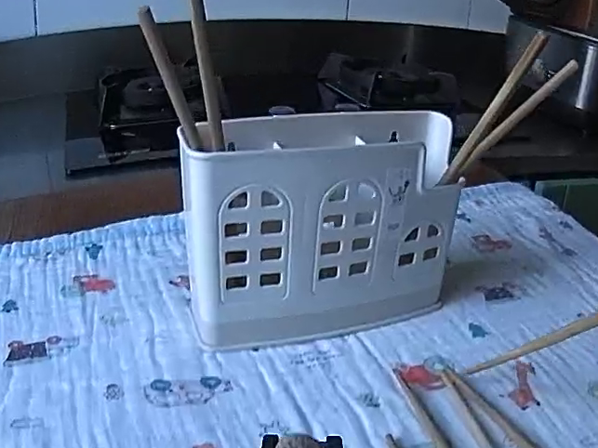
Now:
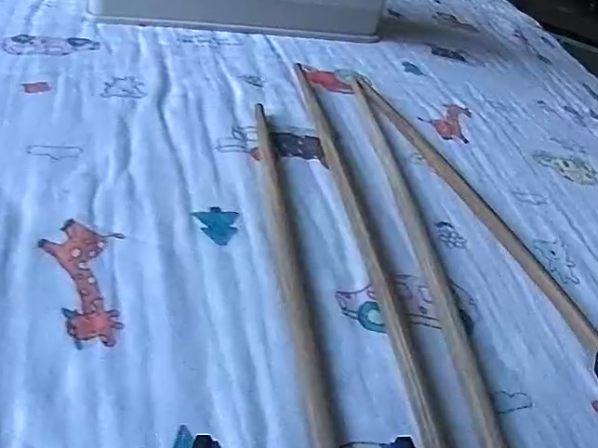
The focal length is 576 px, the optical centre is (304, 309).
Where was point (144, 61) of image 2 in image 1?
[276, 398]
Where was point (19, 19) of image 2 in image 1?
[144, 359]
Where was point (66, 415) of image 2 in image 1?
out of view
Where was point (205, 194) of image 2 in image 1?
out of view
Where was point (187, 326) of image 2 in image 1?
out of view
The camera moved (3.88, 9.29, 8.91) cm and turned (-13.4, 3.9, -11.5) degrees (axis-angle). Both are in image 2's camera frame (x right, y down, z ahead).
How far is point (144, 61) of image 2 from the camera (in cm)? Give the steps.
Match in image 1: (276, 398)
Lens distortion: too large to triangulate
Estimated depth ≈ 26.9 cm
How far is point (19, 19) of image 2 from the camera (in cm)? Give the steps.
Match in image 1: (144, 359)
Lens distortion: too large to triangulate
Estimated depth ≈ 27.6 cm
